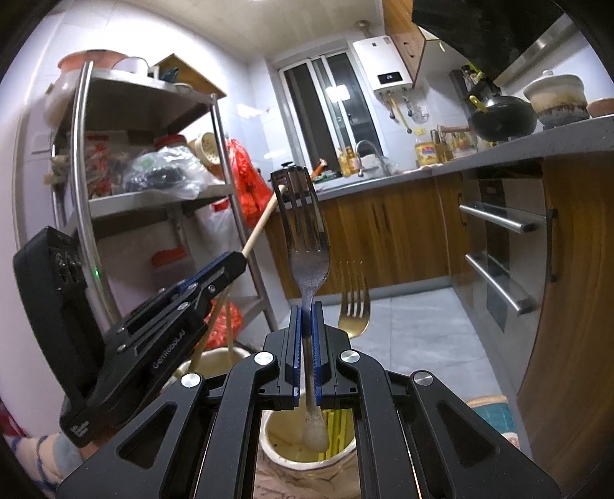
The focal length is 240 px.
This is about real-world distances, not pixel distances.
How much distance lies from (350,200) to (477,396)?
1.25 metres

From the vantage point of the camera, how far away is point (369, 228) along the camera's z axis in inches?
56.86

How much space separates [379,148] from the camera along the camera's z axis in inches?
73.54

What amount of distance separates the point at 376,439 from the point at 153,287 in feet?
3.14

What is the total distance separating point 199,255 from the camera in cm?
103.5

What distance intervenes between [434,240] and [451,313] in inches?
18.44

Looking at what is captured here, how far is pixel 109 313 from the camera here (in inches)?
13.11

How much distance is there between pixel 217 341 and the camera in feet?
1.87

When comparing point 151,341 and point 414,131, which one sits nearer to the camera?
point 151,341

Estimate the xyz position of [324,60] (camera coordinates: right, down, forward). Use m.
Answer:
(0.161, -1.899, 1.757)

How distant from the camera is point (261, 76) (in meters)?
1.74

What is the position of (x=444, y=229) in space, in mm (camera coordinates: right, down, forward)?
(853, -151, 1295)

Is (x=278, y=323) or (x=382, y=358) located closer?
(x=382, y=358)

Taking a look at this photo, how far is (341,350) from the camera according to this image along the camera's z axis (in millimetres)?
85

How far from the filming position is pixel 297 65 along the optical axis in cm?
184.0

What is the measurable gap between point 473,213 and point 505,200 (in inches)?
7.58

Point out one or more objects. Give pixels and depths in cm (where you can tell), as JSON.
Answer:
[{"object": "printed cloth", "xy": [276, 488]}, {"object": "silver fork", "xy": [305, 246], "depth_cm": 12.7}, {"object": "chopstick", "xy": [263, 223]}, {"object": "metal shelf rack", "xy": [154, 192], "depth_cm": 46.7}, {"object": "gold fork", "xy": [355, 307]}]
